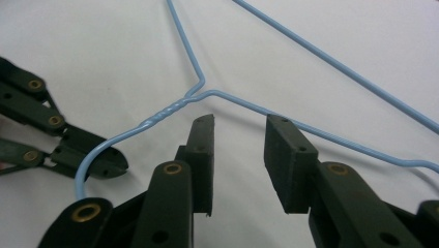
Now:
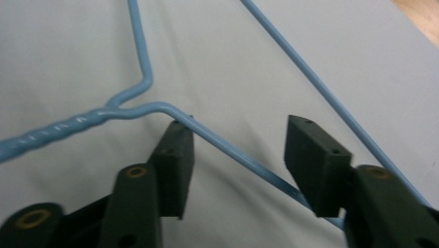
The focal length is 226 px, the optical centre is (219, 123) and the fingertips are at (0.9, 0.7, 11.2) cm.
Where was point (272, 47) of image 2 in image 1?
[282, 37]
